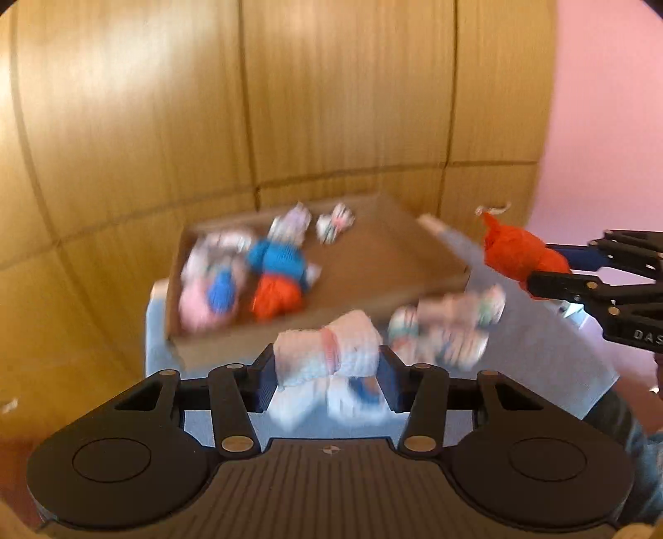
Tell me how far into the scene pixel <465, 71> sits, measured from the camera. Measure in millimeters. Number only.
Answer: 376
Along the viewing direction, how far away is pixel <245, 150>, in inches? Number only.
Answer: 14.5
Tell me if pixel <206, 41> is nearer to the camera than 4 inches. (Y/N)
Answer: N
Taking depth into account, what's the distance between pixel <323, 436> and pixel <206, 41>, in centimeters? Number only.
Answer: 43.2
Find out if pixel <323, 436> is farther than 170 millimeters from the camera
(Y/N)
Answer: Y
